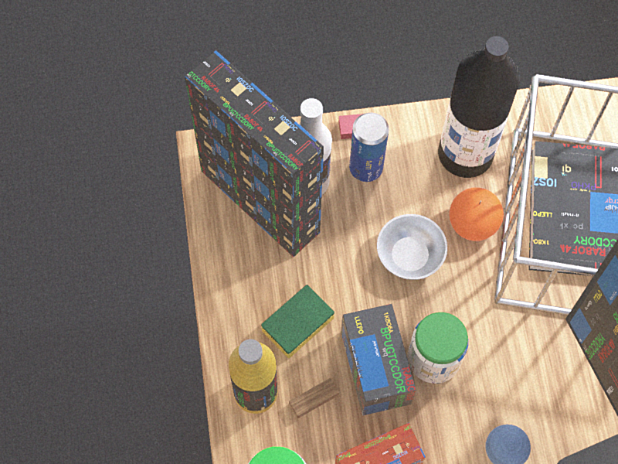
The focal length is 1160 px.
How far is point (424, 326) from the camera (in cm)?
159.8
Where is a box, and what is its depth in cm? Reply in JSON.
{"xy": [377, 359], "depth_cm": 160.5}
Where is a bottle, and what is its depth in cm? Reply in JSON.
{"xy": [253, 377], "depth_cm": 151.1}
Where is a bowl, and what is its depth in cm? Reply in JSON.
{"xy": [412, 247], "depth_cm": 175.2}
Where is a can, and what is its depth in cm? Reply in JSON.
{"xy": [368, 147], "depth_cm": 168.6}
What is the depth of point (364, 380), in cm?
159.3
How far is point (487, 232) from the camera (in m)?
1.712
